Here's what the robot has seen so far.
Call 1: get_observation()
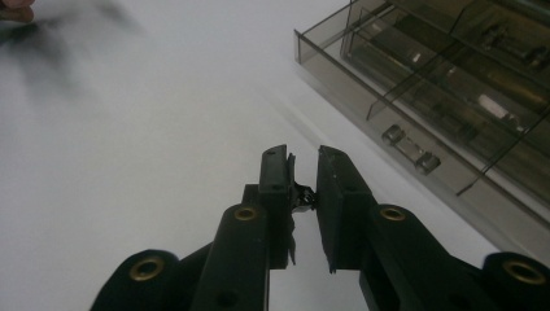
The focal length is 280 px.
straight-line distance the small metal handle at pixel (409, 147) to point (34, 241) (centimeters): 26.3
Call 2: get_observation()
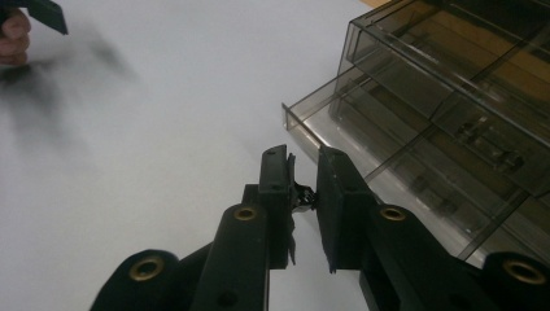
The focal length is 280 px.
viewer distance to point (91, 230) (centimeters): 22.7
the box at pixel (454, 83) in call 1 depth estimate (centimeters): 19.6
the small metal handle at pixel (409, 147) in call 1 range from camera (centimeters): 16.7
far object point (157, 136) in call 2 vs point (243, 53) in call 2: point (243, 53) in call 2
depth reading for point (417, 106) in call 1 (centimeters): 22.9
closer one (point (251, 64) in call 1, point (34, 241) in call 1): point (34, 241) in call 1
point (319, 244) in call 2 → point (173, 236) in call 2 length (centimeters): 11.5
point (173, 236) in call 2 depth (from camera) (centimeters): 22.3
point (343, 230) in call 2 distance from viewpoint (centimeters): 7.8
